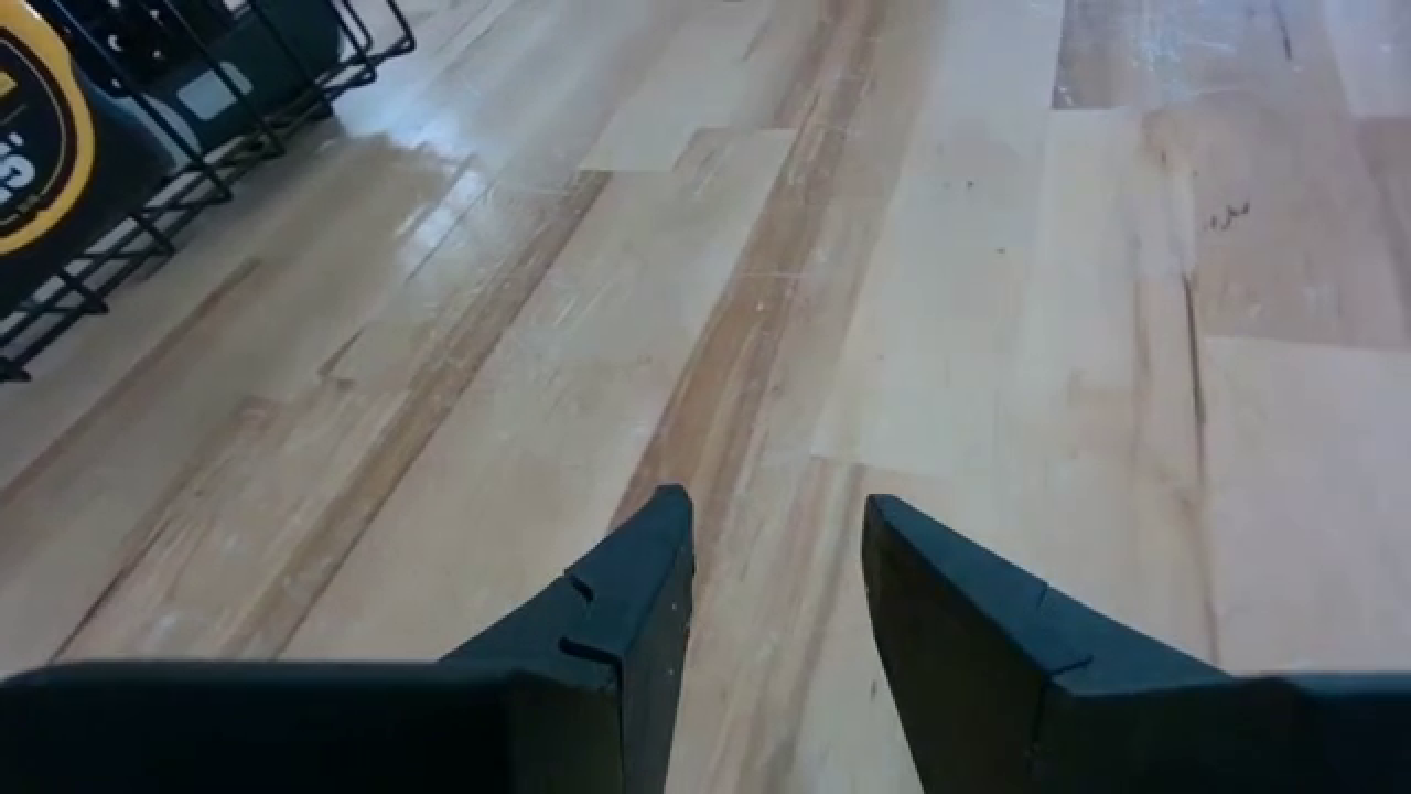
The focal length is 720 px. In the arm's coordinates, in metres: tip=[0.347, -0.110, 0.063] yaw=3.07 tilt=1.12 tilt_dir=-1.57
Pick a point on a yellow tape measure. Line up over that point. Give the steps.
Yellow tape measure: pixel (47, 120)
Spot straight below the gripper: (802, 682)
Gap right in the image ≈ -0.174 m
Gap up in the image ≈ 0.112 m
Image right, in the arm's axes = (cos(yaw), sin(yaw)) = (cos(3.07), sin(3.07)) = (-0.997, 0.072)
Image up, in the arm's axes = (-sin(yaw), cos(yaw)) = (-0.072, -0.997)
Move = gap right × image right + gap up × image up = -0.174 × (-0.997, 0.072) + 0.112 × (-0.072, -0.997) = (0.165, -0.124) m
Target = tip + move = (0.347, -0.110) + (0.165, -0.124) = (0.512, -0.234) m
Distance to move = √(0.165² + (-0.124)²) = 0.206 m
Lined up before the move (within 0.02 m)? 0.206 ≥ 0.02, so no
